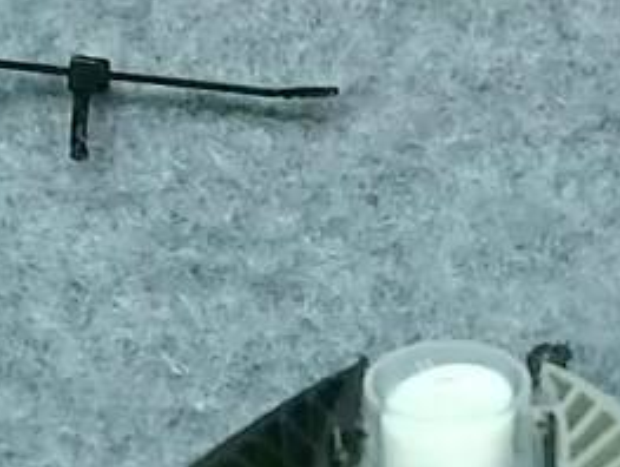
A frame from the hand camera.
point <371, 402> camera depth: 12.3 centimetres.
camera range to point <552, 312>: 13.8 centimetres.
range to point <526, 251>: 13.8 centimetres.
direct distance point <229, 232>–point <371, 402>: 3.8 centimetres.
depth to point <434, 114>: 14.0 centimetres.
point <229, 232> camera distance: 14.9 centimetres.
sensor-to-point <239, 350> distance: 15.0 centimetres.
